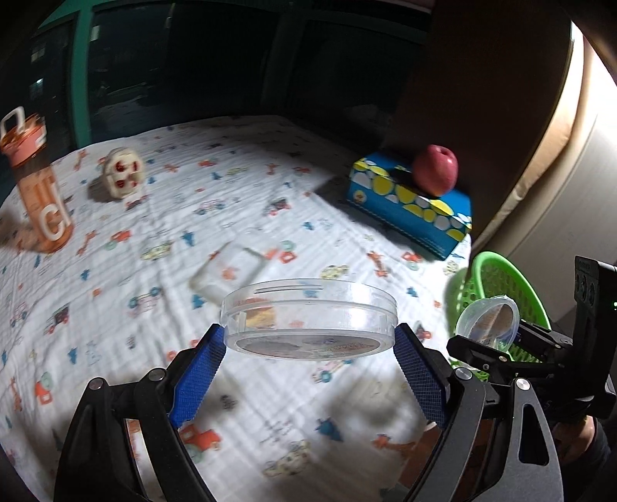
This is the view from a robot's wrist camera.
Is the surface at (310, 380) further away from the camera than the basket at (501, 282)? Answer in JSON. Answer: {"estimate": false}
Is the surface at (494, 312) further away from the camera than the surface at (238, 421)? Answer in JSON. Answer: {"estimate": false}
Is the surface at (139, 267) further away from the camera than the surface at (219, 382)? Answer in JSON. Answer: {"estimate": true}
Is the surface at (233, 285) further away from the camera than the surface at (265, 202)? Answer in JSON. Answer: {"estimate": false}
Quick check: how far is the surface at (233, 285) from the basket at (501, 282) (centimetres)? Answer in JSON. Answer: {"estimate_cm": 50.3}
